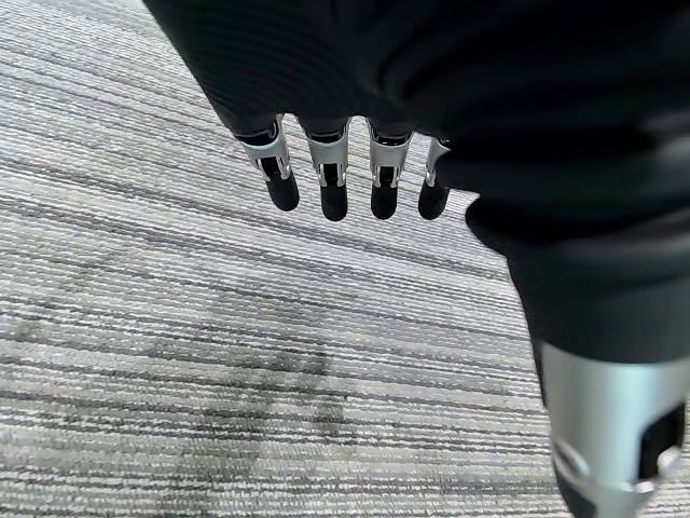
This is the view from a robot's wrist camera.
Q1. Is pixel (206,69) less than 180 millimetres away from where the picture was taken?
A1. Yes

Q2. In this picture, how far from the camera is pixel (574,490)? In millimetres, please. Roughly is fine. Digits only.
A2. 78

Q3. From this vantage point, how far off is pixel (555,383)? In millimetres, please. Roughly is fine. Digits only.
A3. 73

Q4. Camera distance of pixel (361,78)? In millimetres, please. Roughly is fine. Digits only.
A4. 70

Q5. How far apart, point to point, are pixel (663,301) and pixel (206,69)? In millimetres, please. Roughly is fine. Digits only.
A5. 102

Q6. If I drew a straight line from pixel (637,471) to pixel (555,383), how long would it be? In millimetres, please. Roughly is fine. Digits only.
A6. 23

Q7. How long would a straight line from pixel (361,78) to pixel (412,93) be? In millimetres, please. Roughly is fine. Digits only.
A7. 14

